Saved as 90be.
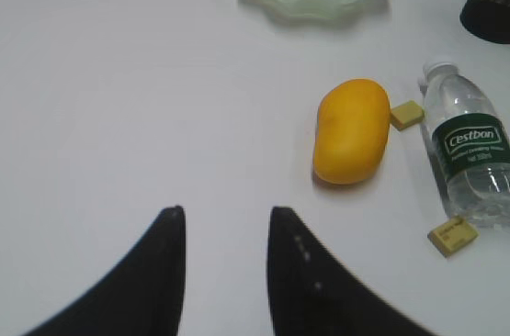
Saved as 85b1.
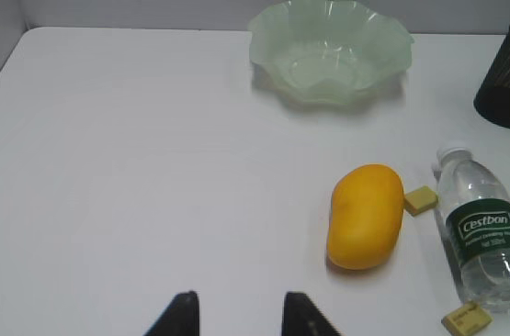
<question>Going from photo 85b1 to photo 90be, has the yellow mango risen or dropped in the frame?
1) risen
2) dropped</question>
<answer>1</answer>
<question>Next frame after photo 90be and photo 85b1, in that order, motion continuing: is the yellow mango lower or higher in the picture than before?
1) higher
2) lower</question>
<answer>2</answer>
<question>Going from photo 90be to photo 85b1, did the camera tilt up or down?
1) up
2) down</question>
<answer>1</answer>
